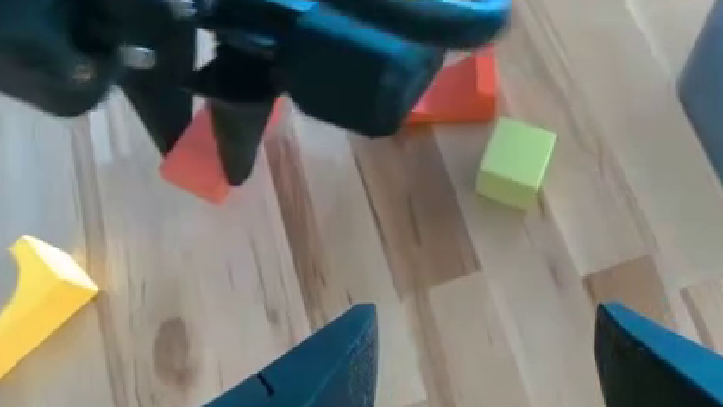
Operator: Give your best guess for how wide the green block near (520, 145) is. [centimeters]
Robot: approx. 2.9 centimeters
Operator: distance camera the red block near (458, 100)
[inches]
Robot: approx. 11.4 inches
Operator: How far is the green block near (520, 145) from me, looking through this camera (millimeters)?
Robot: approx. 269 millimeters
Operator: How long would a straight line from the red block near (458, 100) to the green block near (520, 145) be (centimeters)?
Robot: approx. 4.5 centimeters
